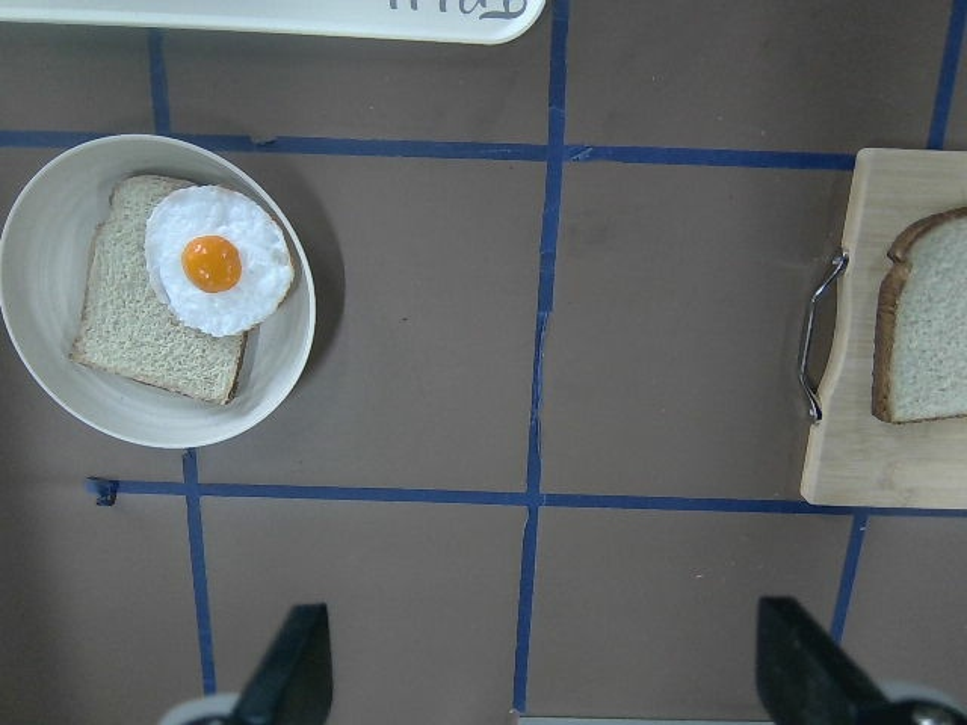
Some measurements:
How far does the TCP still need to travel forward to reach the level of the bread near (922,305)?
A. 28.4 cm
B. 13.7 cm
A. 28.4 cm
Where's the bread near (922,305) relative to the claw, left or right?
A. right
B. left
A. right
